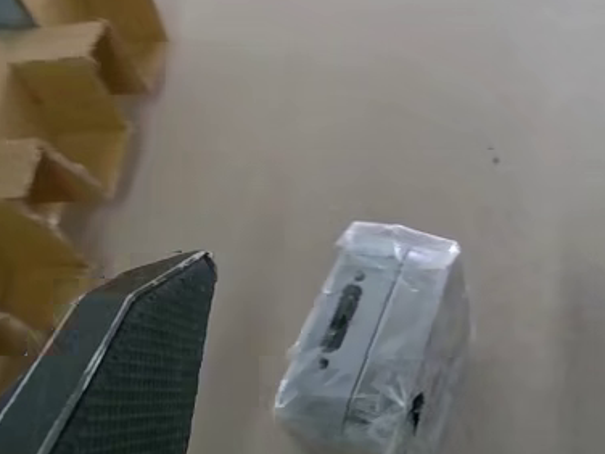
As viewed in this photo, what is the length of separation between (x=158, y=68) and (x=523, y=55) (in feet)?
0.385

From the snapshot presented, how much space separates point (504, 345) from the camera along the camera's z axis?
13.4 centimetres

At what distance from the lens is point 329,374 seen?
10.6 centimetres

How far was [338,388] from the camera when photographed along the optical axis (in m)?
0.104

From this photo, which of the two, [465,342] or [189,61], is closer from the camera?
[465,342]

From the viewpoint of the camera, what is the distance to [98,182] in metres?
0.190

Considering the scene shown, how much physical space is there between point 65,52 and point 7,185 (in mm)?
45

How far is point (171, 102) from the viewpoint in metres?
0.206

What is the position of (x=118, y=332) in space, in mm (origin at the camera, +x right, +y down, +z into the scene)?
(-20, 11, 72)

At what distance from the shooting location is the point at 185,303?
9.5 cm

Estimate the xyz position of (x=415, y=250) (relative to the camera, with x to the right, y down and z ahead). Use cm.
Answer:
(2.1, 0.4, 11.6)

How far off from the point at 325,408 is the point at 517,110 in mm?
105

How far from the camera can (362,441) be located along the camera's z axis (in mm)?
99

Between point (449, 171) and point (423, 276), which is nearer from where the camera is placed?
point (423, 276)

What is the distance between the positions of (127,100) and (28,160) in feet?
0.170

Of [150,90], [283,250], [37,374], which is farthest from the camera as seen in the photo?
[150,90]

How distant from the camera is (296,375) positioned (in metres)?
0.107

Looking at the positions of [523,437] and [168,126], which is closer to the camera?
[523,437]

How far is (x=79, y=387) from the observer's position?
6.5 centimetres

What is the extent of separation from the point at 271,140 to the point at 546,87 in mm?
79

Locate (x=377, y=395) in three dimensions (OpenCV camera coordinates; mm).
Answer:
(12, 27, 102)

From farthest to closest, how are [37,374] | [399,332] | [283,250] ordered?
[283,250], [399,332], [37,374]

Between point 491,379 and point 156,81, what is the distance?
0.471ft
